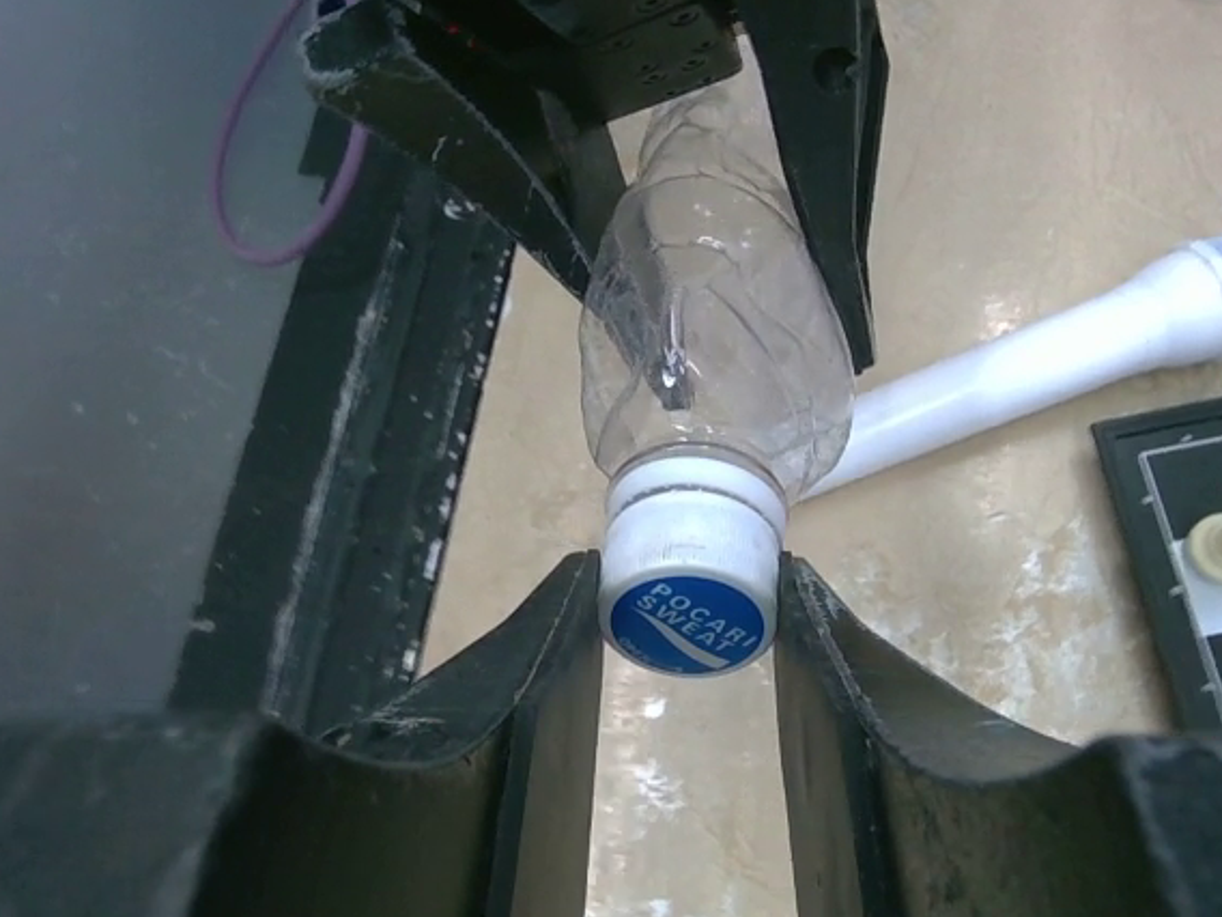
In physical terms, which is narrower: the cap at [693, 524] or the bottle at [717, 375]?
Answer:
cap
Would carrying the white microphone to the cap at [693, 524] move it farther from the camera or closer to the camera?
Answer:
closer
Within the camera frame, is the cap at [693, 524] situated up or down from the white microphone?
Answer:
down
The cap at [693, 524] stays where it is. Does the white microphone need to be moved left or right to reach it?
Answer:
left
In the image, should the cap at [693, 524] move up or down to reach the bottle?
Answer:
up
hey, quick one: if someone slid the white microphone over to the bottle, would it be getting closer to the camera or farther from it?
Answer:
closer
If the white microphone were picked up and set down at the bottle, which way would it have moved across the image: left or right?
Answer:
left
